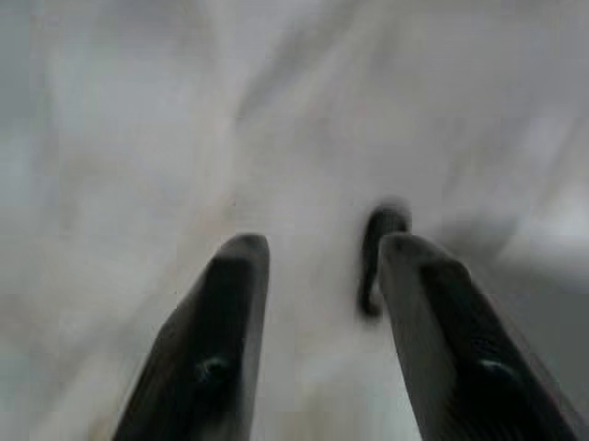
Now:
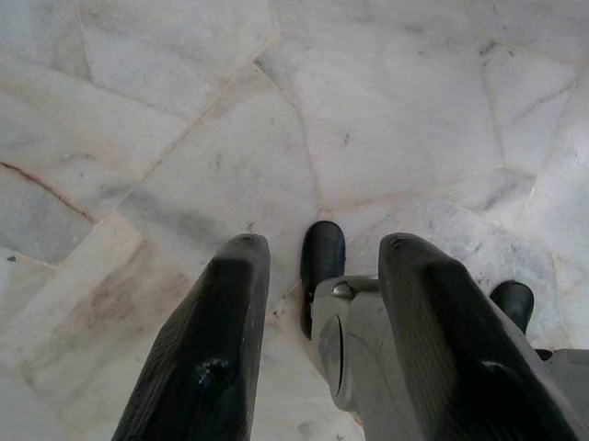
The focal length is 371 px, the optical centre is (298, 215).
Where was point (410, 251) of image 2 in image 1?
on the gripper
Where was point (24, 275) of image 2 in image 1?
out of view
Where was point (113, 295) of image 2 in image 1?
out of view
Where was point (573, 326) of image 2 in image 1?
out of view
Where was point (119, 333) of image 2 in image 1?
out of view
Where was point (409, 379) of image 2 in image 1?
on the gripper
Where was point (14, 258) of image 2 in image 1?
out of view
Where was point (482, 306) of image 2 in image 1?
on the gripper
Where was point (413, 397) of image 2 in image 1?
on the gripper
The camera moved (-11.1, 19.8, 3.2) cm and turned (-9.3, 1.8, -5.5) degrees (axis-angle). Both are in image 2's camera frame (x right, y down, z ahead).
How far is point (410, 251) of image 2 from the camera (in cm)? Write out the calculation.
Same point in image 1: it moves with the camera, so can't triangulate
Depth by eye ≈ 8.5 cm
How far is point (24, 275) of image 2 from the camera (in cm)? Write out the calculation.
Same point in image 1: out of view, so can't triangulate
Depth by eye ≈ 65.4 cm
